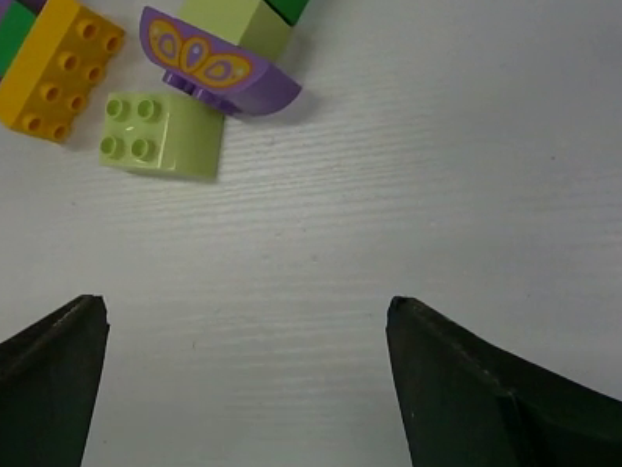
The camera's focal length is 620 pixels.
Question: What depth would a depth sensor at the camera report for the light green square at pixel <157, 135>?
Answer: 24.4 centimeters

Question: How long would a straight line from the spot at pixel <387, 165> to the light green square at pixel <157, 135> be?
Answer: 9.2 centimeters

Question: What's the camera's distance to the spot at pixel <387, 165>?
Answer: 23.0 centimeters

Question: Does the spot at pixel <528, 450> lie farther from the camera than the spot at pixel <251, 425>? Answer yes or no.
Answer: No

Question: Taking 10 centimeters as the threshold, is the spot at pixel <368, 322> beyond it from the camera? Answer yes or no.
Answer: Yes

